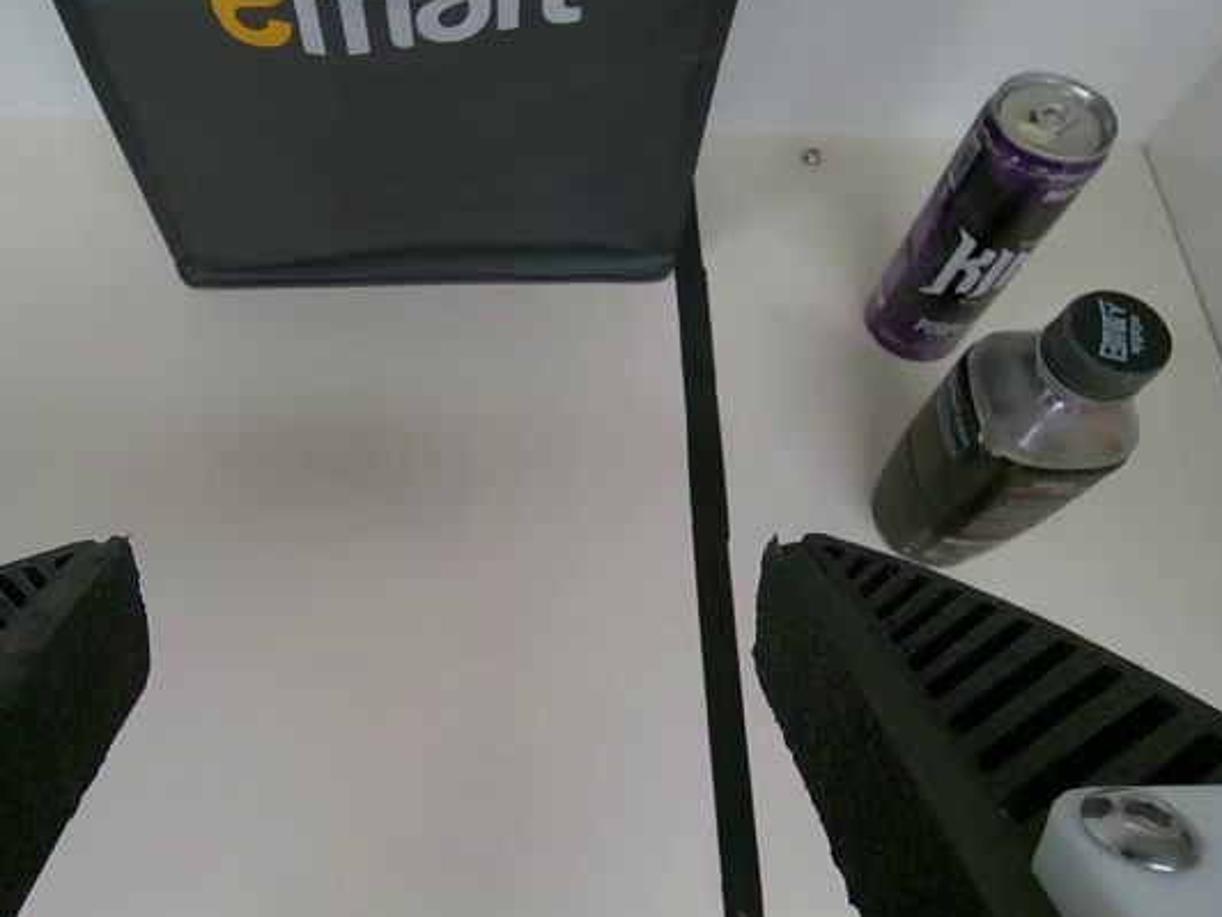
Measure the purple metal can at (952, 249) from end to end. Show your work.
Actual span ≈ 15.7 cm
Opposite edges: (879, 343), (1081, 86)
Span in pixels = sqrt((1081 - 879)^2 + (343 - 86)^2) = 327 px
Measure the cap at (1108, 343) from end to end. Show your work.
Actual span ≈ 4.1 cm
Opposite edges: (1066, 386), (1146, 306)
Span in pixels = sqrt((1146 - 1066)^2 + (386 - 306)^2) = 113 px
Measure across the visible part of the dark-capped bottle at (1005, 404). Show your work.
Actual span ≈ 7.6 cm
Opposite edges: (967, 349), (1072, 498)
Span in pixels = sqrt((1072 - 967)^2 + (498 - 349)^2) = 182 px
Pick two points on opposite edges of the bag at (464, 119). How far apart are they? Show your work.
Actual span ≈ 28.1 cm
Opposite edges: (111, 119), (704, 119)
Span in pixels = 704 - 111 = 593 px
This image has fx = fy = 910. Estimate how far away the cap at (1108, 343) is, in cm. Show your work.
Depth = focal length * actual span / span in pixels = 910 * 4.1 / 113 = 33.0 cm
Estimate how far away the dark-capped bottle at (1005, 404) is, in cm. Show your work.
Depth = focal length * actual span / span in pixels = 910 * 7.6 / 182 = 38.0 cm
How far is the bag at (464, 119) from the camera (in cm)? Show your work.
Depth = focal length * actual span / span in pixels = 910 * 28.1 / 593 = 43.1 cm
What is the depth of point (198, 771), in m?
0.416
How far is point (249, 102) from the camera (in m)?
0.398
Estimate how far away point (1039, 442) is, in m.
0.357
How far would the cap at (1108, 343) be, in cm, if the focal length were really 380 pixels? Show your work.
Depth = focal length * actual span / span in pixels = 380 * 4.1 / 113 = 13.8 cm
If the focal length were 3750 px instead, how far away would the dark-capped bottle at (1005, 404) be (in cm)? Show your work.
Depth = focal length * actual span / span in pixels = 3750 * 7.6 / 182 = 156.6 cm
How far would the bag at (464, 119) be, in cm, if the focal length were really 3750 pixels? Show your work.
Depth = focal length * actual span / span in pixels = 3750 * 28.1 / 593 = 177.7 cm
